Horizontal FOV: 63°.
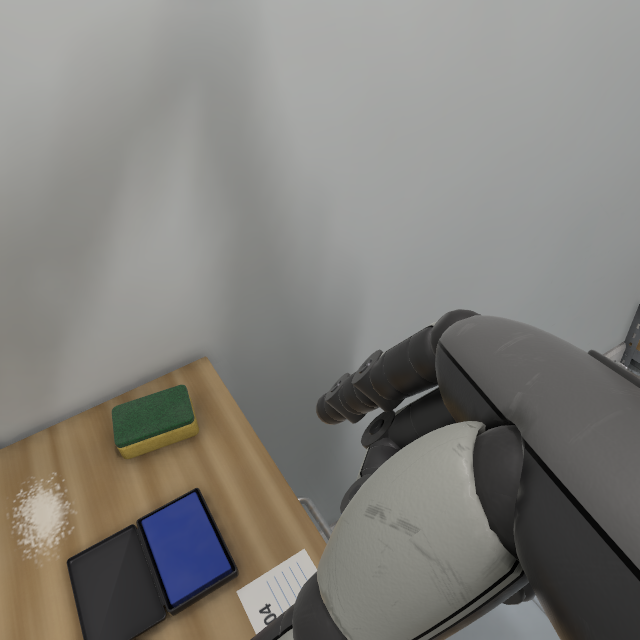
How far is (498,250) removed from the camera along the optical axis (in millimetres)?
1018

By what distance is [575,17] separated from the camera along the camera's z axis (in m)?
0.80

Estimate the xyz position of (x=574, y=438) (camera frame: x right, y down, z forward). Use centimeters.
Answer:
(3.2, 1.5, 6.5)

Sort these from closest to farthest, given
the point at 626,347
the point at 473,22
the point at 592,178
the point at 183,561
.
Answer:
the point at 183,561 → the point at 473,22 → the point at 592,178 → the point at 626,347

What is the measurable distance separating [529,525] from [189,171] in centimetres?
60.7

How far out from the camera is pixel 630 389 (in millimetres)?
72

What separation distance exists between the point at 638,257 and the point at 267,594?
1.30 meters

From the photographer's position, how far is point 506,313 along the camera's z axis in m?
1.16

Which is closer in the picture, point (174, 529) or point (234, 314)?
point (174, 529)

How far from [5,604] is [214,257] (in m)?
0.44

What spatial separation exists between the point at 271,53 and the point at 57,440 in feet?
1.76

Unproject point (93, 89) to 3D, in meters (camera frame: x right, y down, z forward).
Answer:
(-0.222, -0.226, 0.514)

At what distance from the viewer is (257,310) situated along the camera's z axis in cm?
77.8

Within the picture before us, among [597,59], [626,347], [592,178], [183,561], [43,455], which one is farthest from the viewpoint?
[626,347]

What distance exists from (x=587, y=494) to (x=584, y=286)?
1382 mm

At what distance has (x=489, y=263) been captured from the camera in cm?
102.6

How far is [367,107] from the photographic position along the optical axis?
689mm

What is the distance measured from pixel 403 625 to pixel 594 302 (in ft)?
4.84

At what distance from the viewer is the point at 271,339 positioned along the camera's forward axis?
2.709 ft

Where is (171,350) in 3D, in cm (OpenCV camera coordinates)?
(-20.8, 4.3, 73.5)

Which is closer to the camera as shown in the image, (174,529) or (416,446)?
(416,446)

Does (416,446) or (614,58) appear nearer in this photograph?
(416,446)

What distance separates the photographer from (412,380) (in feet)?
0.43
